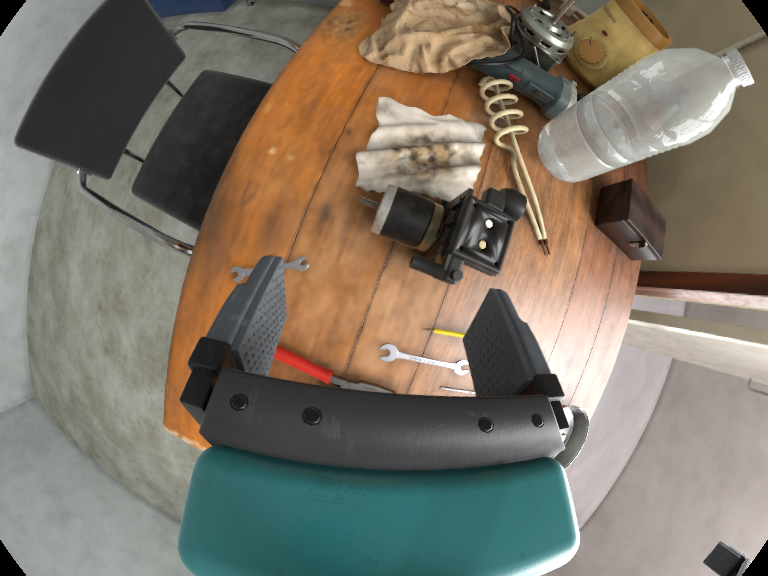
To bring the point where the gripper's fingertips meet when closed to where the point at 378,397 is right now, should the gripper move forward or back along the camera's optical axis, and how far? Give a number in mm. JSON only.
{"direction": "back", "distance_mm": 67}

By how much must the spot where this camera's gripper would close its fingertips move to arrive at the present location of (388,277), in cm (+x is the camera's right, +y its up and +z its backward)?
(0.5, 2.0, -18.9)

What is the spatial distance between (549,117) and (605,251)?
0.780 feet

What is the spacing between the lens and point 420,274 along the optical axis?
0.32 metres

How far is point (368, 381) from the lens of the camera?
1.063 ft

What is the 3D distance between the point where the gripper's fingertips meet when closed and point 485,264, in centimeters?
14.5

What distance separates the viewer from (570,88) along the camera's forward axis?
272mm

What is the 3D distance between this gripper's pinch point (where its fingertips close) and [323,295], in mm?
194

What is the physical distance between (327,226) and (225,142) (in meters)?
0.52

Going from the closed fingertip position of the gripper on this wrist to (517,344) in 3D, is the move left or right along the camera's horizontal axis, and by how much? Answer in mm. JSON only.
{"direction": "right", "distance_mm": 52}

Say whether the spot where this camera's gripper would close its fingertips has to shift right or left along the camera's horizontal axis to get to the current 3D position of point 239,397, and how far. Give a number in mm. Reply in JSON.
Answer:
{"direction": "left", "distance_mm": 34}

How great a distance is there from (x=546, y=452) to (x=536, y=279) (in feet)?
1.10

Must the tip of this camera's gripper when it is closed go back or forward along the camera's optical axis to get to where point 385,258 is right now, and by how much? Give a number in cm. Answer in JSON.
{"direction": "forward", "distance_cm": 18.7}

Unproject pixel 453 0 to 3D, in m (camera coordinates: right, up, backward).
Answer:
(0.102, 0.421, -0.238)

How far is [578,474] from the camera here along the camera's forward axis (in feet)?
4.29

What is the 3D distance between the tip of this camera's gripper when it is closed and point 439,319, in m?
0.21

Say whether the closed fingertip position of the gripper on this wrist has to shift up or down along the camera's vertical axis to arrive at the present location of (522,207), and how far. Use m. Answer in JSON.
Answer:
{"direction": "up", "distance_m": 0.086}

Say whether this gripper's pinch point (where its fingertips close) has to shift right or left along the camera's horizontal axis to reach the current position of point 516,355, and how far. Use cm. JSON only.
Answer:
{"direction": "right", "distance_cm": 5.0}

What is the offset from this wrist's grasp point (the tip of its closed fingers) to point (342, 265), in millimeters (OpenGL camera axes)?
(-47, 33, -182)

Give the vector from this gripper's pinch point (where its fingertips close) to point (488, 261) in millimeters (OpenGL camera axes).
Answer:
(95, 32, -108)
